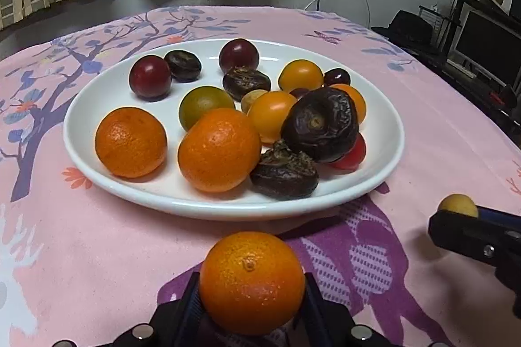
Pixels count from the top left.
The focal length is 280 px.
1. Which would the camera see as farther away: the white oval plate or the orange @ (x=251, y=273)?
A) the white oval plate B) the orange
A
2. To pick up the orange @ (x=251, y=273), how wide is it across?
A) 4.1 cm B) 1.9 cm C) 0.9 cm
A
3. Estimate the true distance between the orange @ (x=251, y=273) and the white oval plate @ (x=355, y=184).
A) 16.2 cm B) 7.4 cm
B
